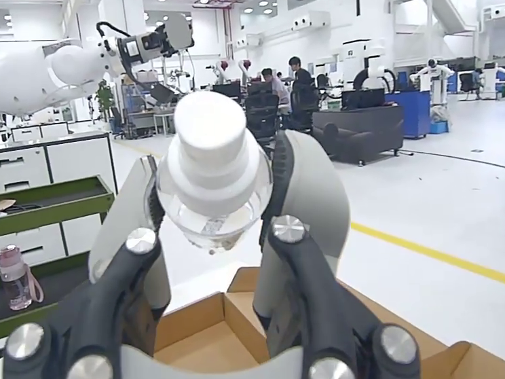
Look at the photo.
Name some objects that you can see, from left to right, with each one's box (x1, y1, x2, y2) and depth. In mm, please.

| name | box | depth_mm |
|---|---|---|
| white drawer cabinet | [46, 135, 115, 192] | 1906 |
| black office chair | [245, 91, 278, 157] | 4418 |
| black office chair | [289, 84, 320, 133] | 4300 |
| black sofa | [312, 105, 404, 166] | 3558 |
| blue cabinet | [386, 91, 430, 139] | 4269 |
| black office chair | [460, 73, 479, 101] | 6174 |

